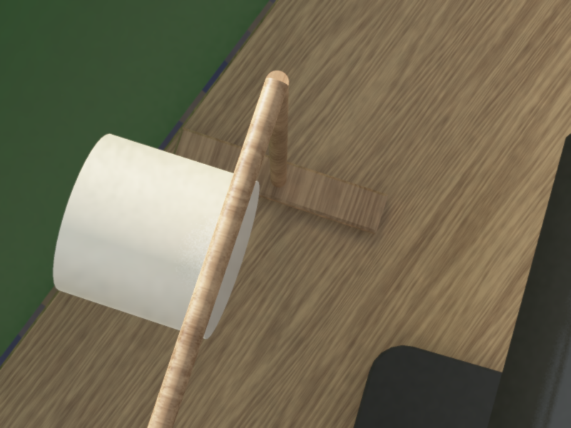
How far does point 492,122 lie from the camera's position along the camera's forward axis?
3.534ft

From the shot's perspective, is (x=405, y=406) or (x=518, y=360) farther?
(x=405, y=406)

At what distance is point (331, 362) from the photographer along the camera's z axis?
1056 mm

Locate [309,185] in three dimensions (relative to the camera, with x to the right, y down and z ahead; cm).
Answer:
(1.8, -2.1, 105.7)

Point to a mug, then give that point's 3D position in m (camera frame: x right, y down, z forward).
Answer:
(145, 232), at (-0.072, 0.009, 0.736)

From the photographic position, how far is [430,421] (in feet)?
3.411

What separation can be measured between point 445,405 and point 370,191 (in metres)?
0.164

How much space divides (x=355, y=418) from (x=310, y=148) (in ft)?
0.664

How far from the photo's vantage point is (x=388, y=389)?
3.419ft

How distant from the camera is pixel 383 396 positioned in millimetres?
1042

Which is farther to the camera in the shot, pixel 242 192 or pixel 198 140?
pixel 198 140

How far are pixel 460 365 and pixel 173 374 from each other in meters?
0.398

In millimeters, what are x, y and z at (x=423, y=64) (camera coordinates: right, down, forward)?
(104, -112, 1082)

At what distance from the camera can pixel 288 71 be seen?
42.57 inches

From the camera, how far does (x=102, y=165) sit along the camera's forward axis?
749 mm

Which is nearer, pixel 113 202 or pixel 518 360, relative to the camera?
pixel 113 202

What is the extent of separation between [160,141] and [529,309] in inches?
43.41

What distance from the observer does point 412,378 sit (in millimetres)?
1043
